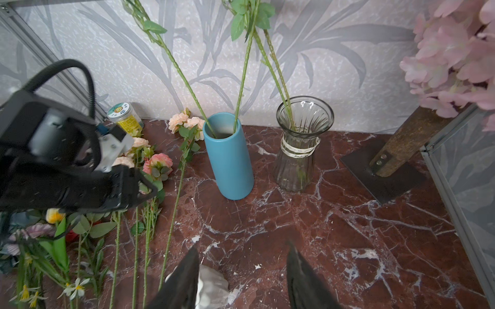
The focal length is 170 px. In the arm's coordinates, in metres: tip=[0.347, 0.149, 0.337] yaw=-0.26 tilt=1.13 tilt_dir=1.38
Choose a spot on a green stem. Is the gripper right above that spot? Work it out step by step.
Green stem: pixel (165, 255)
Spot straight below the gripper: (264, 289)
Offset right in the picture ≈ -0.225 m
Offset up in the picture ≈ 0.058 m
Picture right, in the arm's axes = (cos(yaw), sin(yaw)) = (cos(-0.26), sin(-0.26)) = (0.966, -0.257)
Picture up, in the arm's axes = (-sin(yaw), cos(yaw)) = (0.257, 0.966)
Move = offset right × picture right + offset up × picture up = -0.225 × (0.966, -0.257) + 0.058 × (0.257, 0.966) = (-0.202, 0.114) m
New position = tip + move = (0.347, 0.149) + (-0.202, 0.114) = (0.145, 0.263) m
Length of the move = √((-0.202)² + 0.114²) = 0.232 m
Lined up (within 0.02 m)? 0.232 ≥ 0.02, so no
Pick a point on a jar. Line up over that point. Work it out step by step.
Jar: pixel (312, 122)
Spot straight below the gripper: (264, 289)
Offset right in the picture ≈ 0.118 m
Offset up in the picture ≈ 0.245 m
Picture right, in the arm's axes = (cos(yaw), sin(yaw)) = (cos(-0.26), sin(-0.26)) = (0.966, -0.257)
Picture up, in the arm's axes = (-sin(yaw), cos(yaw)) = (0.257, 0.966)
Move = offset right × picture right + offset up × picture up = 0.118 × (0.966, -0.257) + 0.245 × (0.257, 0.966) = (0.177, 0.206) m
New position = tip + move = (0.347, 0.149) + (0.177, 0.206) = (0.524, 0.355) m
Length of the move = √(0.177² + 0.206²) = 0.272 m
Lined up before moving (within 0.02 m)? 0.272 ≥ 0.02, so no
